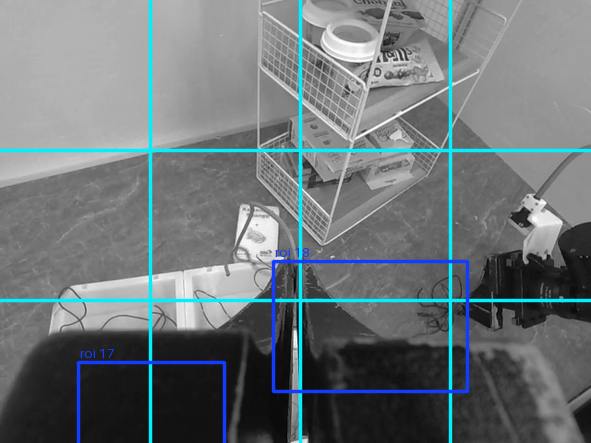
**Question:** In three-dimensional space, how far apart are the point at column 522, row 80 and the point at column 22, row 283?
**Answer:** 101.3 centimeters.

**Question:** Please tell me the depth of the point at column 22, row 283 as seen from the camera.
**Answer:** 53.6 centimeters.

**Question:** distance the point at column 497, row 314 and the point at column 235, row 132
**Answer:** 59.2 centimeters.

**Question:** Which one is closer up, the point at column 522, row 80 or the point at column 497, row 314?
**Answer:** The point at column 497, row 314.

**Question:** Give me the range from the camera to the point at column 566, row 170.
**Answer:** 76.3 centimeters.

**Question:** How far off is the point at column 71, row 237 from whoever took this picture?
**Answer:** 58.9 centimeters.

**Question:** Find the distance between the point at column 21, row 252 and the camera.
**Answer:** 56.5 centimeters.

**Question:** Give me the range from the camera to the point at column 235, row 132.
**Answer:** 77.8 centimeters.

